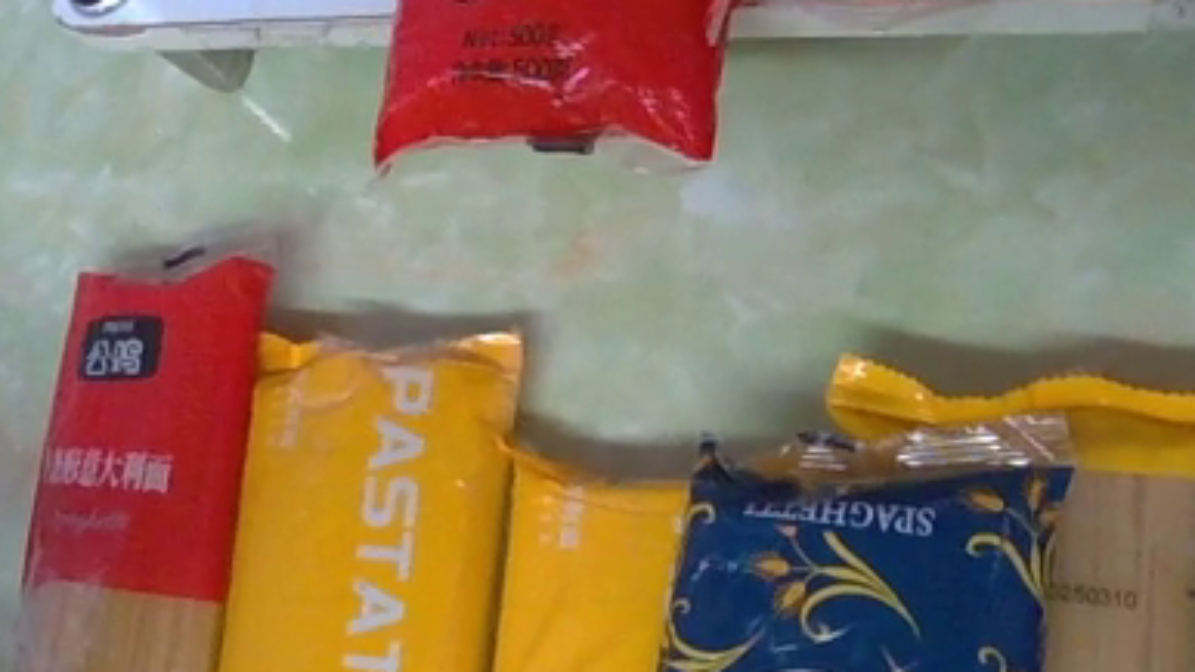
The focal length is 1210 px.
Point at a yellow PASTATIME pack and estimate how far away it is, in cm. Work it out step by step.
Position in the image: (360, 602)
Edges: (229, 594), (487, 628)
Apparent span = √((487 - 229)² + (628 - 594)²) = 260 px
True span ≈ 7.7 cm
Distance = focal length · true span / apparent span = 1210 · 7.7 / 260 = 35.8 cm
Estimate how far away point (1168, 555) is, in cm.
25.6
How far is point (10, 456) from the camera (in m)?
0.438
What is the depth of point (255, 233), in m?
0.412
